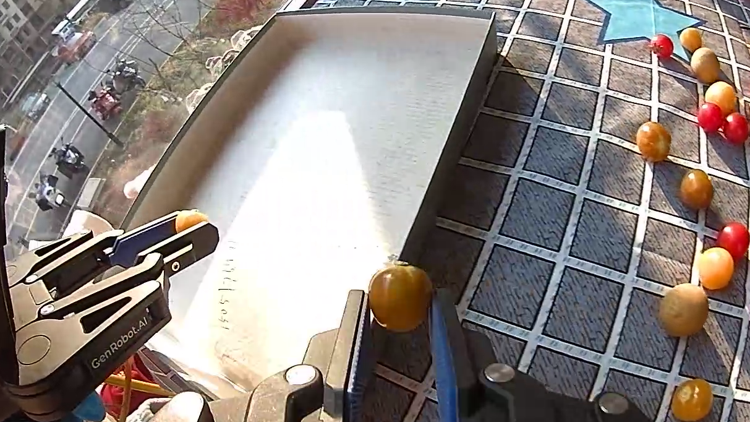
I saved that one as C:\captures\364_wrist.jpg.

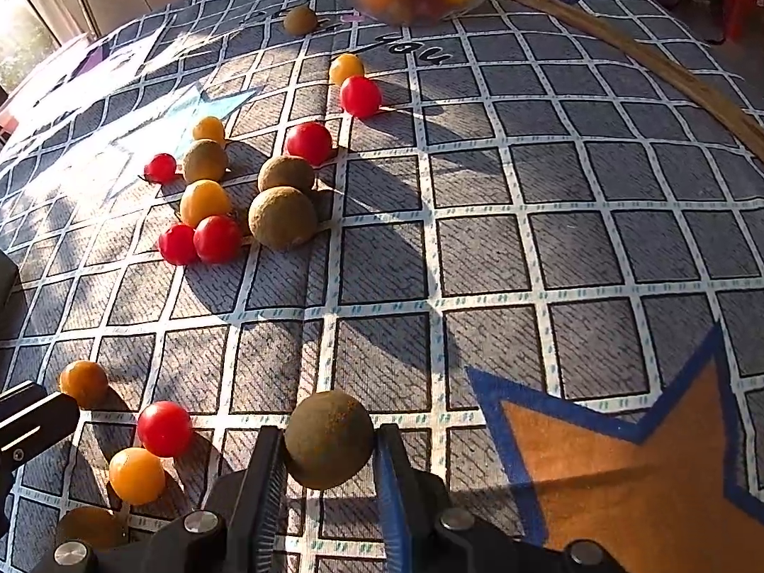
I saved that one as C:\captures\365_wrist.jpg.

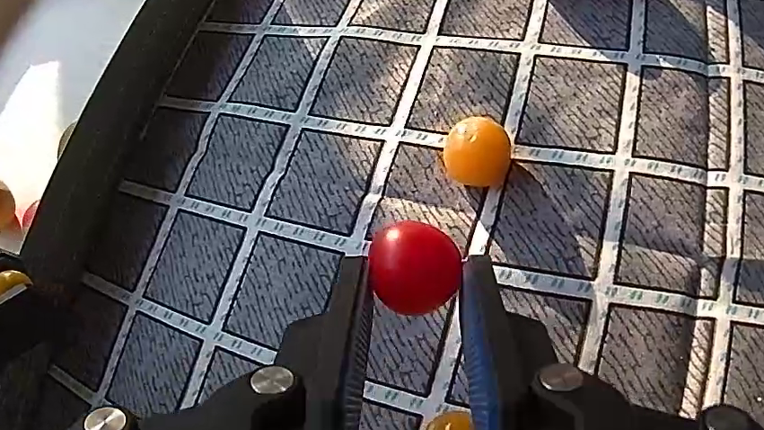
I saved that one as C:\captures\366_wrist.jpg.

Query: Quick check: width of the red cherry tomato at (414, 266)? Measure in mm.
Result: 21 millimeters
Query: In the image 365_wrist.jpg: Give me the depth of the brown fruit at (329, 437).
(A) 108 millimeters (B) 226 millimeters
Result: A
